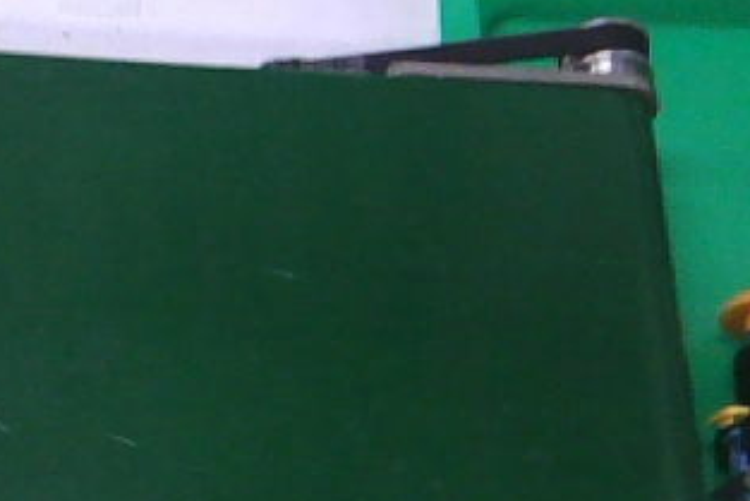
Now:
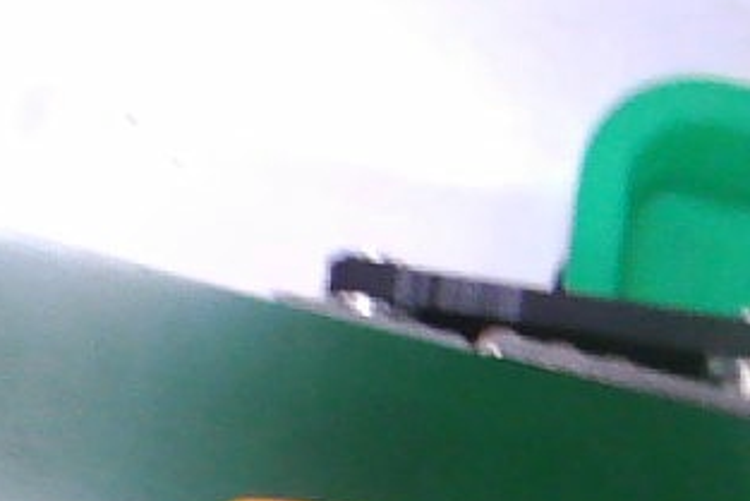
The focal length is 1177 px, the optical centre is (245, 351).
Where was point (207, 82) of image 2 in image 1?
[131, 2]
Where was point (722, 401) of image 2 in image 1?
[580, 78]
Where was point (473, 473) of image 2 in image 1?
[403, 157]
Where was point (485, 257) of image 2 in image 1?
hidden
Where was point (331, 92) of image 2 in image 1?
out of view
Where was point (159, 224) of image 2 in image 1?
hidden
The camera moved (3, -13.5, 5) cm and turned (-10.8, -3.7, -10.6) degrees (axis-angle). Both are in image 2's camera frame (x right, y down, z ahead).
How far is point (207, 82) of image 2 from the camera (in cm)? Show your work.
Same point in image 1: (131, 2)
Lens distortion: small
With the camera's turn undone = (131, 2) rotated by (10.8, 3.7, 10.6) degrees = (294, -264)
Disparity in y = -264 - 82 = -346 px
Pixels from centre = -264 - 351 = -615 px
Depth = (focal length · move down - pixels from centre · move ahead) / disparity = (1177 · (-13.5) - (-615) · 5) / (-346) = (-15889.5 - (-3075)) / (-346) = -12814.5 / (-346) = 37.0 cm
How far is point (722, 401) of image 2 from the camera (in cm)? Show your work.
Same point in image 1: (580, 78)
Lens distortion: small
With the camera's turn undone = (580, 78) rotated by (10.8, 3.7, 10.6) degrees = (757, -96)
Disparity in y = -96 - 401 = -497 px
Pixels from centre = -96 - 351 = -447 px
Depth = (focal length · move down - pixels from centre · move ahead) / disparity = (1177 · (-13.5) - (-447) · 5) / (-497) = (-15889.5 - (-2235)) / (-497) = -13654.5 / (-497) = 27.5 cm
